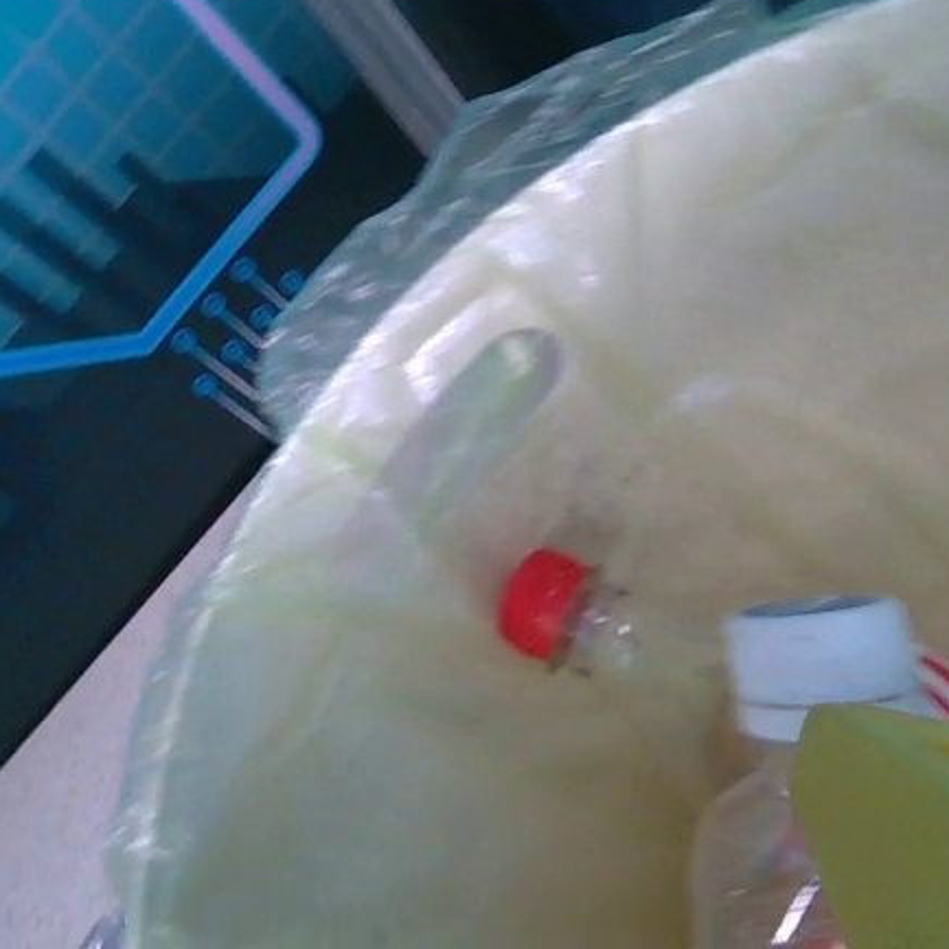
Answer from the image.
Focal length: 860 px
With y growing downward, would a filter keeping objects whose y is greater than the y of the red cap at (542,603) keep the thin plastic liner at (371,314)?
No.
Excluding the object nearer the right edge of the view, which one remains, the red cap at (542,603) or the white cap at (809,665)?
The red cap.
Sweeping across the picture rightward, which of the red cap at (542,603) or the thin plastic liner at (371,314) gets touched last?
The red cap.
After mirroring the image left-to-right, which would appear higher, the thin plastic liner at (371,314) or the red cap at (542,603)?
The thin plastic liner.
